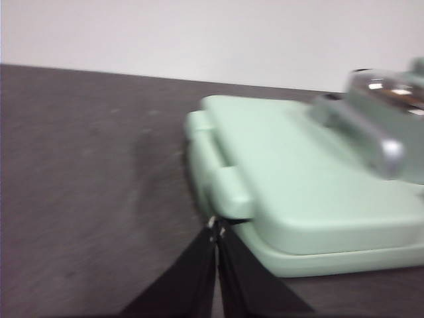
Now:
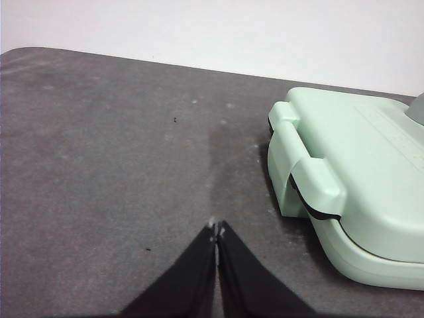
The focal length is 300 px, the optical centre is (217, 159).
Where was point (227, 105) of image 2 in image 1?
[150, 112]
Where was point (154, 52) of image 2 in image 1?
[68, 58]
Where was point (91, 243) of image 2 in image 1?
[8, 277]
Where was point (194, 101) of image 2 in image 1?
[114, 111]
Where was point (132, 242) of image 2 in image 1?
[52, 270]
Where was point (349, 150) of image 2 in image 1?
[256, 157]
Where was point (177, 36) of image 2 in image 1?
[92, 42]
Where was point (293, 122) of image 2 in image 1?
[207, 131]
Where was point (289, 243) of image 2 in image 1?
hidden
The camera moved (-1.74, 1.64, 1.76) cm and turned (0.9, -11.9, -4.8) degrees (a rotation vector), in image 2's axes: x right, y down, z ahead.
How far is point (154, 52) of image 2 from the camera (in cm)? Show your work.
Match in image 1: (68, 58)
Lens distortion: small
Corrected for the turn = (68, 58) rotated by (-0.9, 11.9, 4.8) degrees = (148, 62)
Disparity in y = 62 - 52 = 10 px
Pixels from centre = 62 - 159 = -97 px
Depth = (focal length * move down - pixels from centre * move ahead) / disparity = (300 * 1.64 - (-97) * 1.76) / 10 = (492 - (-170.72)) / 10 = 662.72 / 10 = 66.3 cm
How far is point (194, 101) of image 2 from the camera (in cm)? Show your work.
Match in image 1: (114, 111)
Lens distortion: small
Corrected for the turn = (114, 111) rotated by (-0.9, 11.9, 4.8) degrees = (184, 112)
Disparity in y = 112 - 101 = 11 px
Pixels from centre = 112 - 159 = -47 px
Depth = (focal length * move down - pixels from centre * move ahead) / disparity = (300 * 1.64 - (-47) * 1.76) / 11 = (492 - (-82.72)) / 11 = 574.72 / 11 = 52.2 cm
